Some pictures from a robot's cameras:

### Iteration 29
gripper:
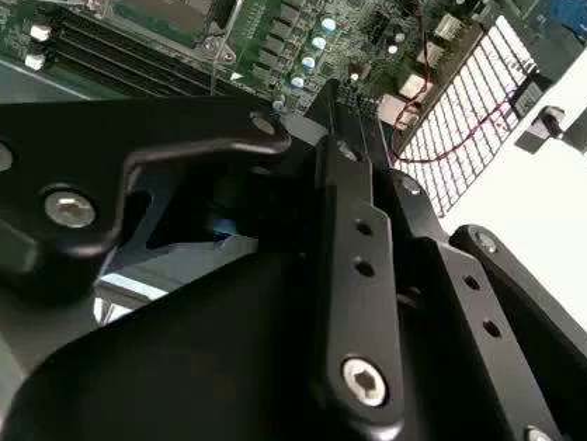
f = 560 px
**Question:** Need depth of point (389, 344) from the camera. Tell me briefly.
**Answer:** 0.076m, roughly.

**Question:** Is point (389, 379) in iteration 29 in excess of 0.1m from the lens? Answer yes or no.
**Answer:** No.

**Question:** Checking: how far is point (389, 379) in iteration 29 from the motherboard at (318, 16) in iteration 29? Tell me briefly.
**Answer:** Roughly 0.292m in a straight line.


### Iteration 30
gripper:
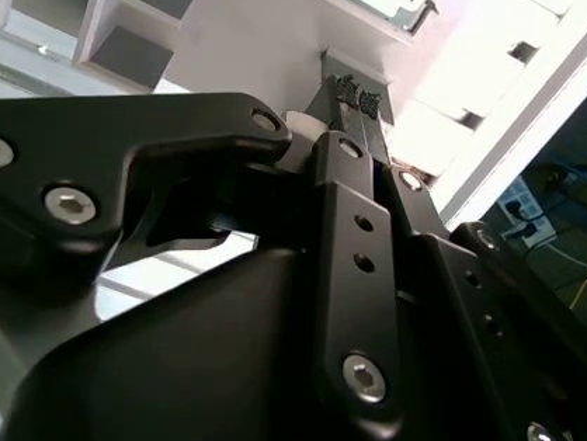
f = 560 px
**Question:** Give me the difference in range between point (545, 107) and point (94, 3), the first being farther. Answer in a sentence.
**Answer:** It's 0.067m farther away.


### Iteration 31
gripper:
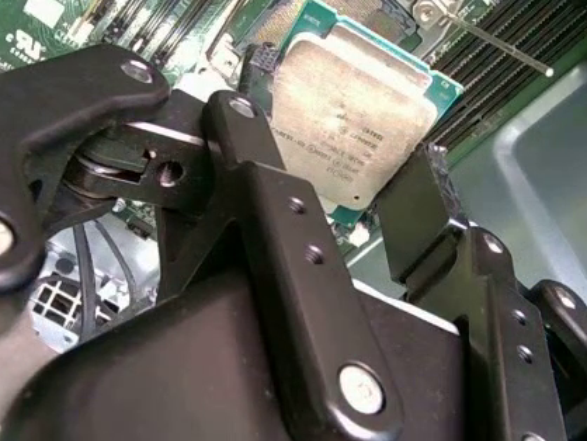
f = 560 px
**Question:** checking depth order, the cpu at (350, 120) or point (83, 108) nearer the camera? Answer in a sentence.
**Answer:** Point (83, 108) is nearer.


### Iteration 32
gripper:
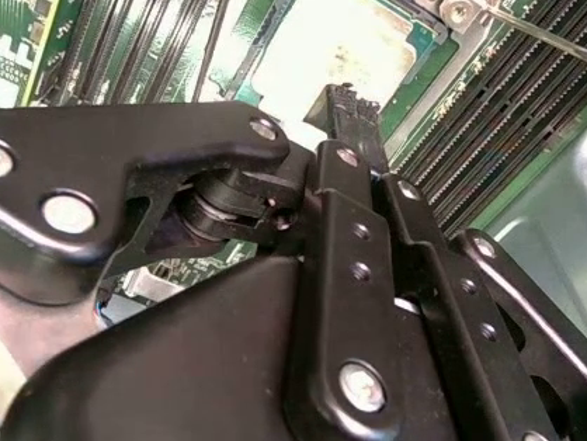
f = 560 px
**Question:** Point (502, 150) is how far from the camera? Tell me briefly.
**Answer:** About 0.202m from the camera.

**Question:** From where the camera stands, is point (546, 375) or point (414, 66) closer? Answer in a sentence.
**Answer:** That would be point (546, 375).

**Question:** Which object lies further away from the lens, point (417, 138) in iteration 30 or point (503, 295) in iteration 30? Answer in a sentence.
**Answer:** Point (417, 138) in iteration 30 is further.


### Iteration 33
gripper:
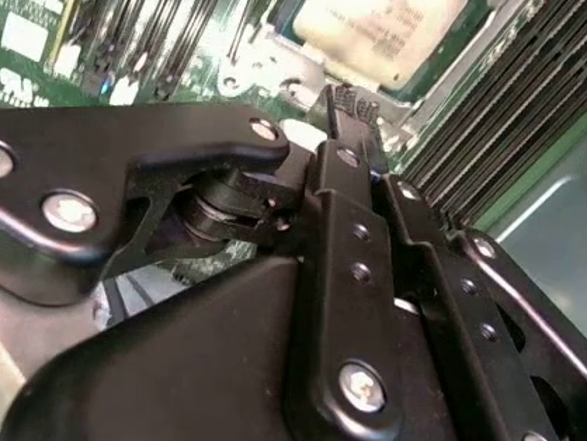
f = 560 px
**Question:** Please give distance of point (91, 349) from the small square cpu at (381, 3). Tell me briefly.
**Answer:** About 0.141m, straight-line.

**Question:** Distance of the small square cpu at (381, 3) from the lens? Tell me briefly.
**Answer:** About 0.168m from the camera.


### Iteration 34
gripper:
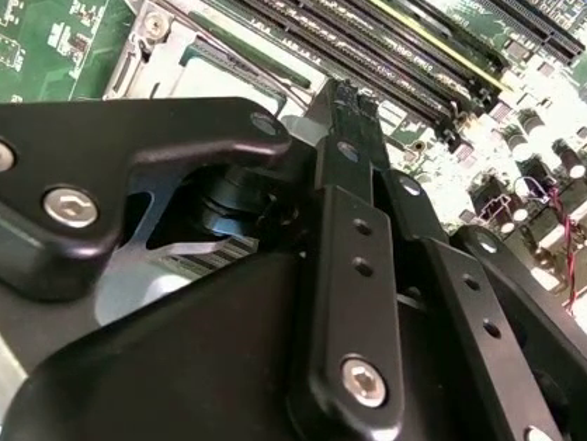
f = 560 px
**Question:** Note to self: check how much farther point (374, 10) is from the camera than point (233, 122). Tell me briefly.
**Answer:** Looks like 0.088m.

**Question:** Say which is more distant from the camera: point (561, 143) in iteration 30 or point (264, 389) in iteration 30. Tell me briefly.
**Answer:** Point (561, 143) in iteration 30.

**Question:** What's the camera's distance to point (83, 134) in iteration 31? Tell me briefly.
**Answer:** Around 0.091m.

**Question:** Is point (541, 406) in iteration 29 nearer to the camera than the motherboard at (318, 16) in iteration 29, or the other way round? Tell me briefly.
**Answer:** Closer: point (541, 406) in iteration 29

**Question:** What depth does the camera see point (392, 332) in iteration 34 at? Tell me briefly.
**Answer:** 0.080m, roughly.

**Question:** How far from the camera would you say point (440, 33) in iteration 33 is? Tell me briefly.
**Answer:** Approximately 0.173m.

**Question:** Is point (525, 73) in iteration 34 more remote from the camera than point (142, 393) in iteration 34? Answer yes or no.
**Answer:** Yes.

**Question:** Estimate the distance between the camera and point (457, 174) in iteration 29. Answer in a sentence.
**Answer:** It's roughly 0.237m from the lens.

